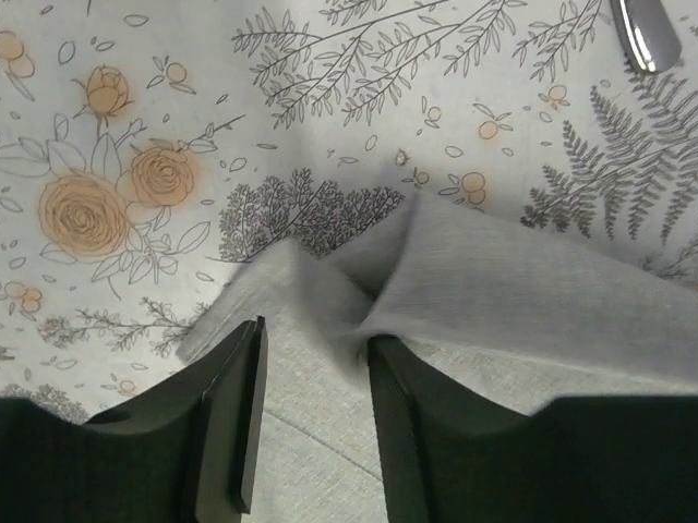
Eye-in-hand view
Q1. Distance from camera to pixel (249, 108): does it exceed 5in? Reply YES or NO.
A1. YES

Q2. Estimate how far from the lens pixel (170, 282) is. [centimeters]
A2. 22.0cm

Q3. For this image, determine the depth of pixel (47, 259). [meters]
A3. 0.207m

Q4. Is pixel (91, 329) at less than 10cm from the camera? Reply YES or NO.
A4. NO

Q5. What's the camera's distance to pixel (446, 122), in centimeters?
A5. 21.1cm

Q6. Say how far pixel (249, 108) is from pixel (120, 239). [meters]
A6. 0.084m

